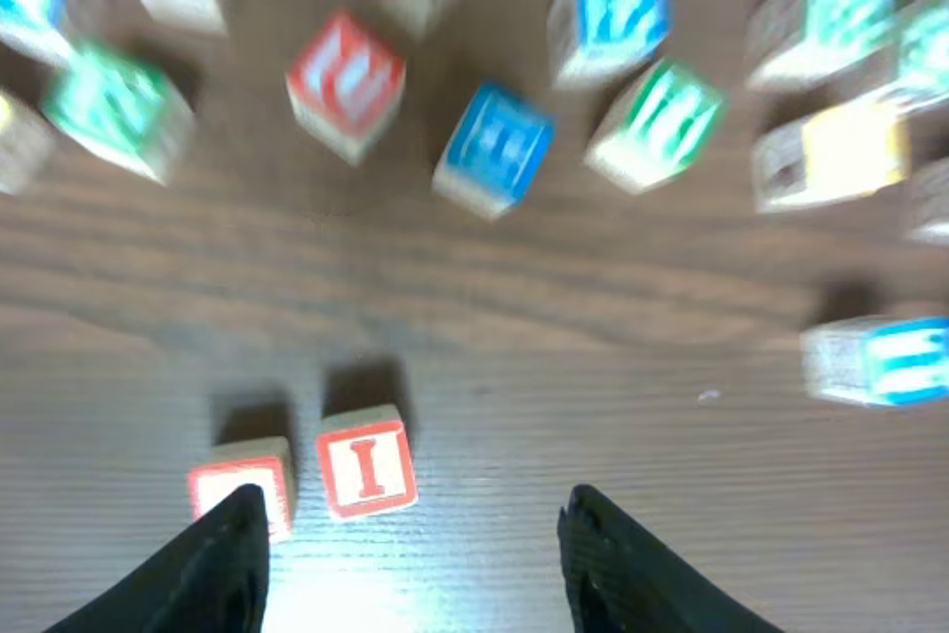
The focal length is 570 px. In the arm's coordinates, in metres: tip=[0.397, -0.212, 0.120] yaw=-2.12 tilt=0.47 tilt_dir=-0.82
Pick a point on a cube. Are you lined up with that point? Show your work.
Cube: pixel (361, 442)
Going straight down, the gripper lands at: (363, 402)
Gap right in the picture: about -0.001 m
Gap up in the picture: about -0.009 m
Picture right, in the arm's axes = (cos(yaw), sin(yaw)) = (cos(-2.12), sin(-2.12)) = (-0.522, -0.853)
Picture up, in the arm's axes = (-sin(yaw), cos(yaw)) = (0.853, -0.522)
Move = gap right * picture right + gap up * picture up = -0.001 * (-0.522, -0.853) + (-0.009) * (0.853, -0.522) = (-0.007, 0.006) m
Goal = tip + move = (0.397, -0.212) + (-0.007, 0.006) = (0.390, -0.206) m
Distance to move = sqrt((-0.007)^2 + 0.006^2) = 0.009 m
Lined up (within 0.02 m)? 0.009 < 0.02, so yes
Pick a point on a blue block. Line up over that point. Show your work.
Blue block: pixel (505, 134)
Going straight down, the gripper lands at: (363, 402)
Gap right in the picture: about 0.046 m
Gap up in the picture: about 0.096 m
Picture right, in the arm's axes = (cos(yaw), sin(yaw)) = (cos(-2.12), sin(-2.12)) = (-0.522, -0.853)
Picture up, in the arm's axes = (-sin(yaw), cos(yaw)) = (0.853, -0.522)
Move = gap right * picture right + gap up * picture up = 0.046 * (-0.522, -0.853) + 0.096 * (0.853, -0.522) = (0.058, -0.089) m
Goal = tip + move = (0.397, -0.212) + (0.058, -0.089) = (0.455, -0.301) m
Distance to move = sqrt(0.058^2 + (-0.089)^2) = 0.106 m
Lined up to begin with (within 0.02 m)? 0.106 >= 0.02, so no
